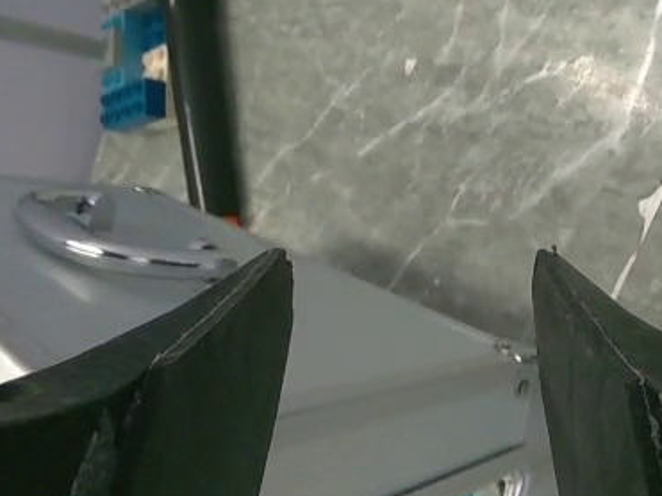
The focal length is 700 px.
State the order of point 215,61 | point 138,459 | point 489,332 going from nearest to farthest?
1. point 138,459
2. point 489,332
3. point 215,61

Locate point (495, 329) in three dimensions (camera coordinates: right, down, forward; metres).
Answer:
(0.092, 0.045, 0.389)

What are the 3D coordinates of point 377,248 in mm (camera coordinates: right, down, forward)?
(30, 0, 449)

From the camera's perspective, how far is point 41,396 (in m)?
0.078

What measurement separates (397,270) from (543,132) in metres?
0.128

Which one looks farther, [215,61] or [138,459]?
[215,61]

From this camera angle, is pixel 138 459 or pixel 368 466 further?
pixel 368 466

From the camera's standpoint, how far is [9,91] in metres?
0.660

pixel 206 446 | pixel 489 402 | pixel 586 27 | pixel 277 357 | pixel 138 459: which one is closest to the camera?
pixel 138 459

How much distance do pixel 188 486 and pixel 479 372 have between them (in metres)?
0.144

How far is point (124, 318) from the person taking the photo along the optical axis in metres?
0.222

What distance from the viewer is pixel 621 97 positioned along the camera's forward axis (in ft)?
1.091

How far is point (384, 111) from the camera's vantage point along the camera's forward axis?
444mm

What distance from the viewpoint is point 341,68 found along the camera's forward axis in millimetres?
471

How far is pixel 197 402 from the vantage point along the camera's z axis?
9.7 cm

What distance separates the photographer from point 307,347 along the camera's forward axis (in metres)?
0.221

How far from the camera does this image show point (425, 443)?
21.6cm

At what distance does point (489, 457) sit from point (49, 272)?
6.25 inches

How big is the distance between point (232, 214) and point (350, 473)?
1.168ft

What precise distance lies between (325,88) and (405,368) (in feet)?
1.010

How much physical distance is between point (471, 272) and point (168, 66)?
29.7 cm

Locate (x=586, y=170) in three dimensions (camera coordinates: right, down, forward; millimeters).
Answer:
(132, -40, 348)

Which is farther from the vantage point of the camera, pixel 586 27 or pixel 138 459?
pixel 586 27
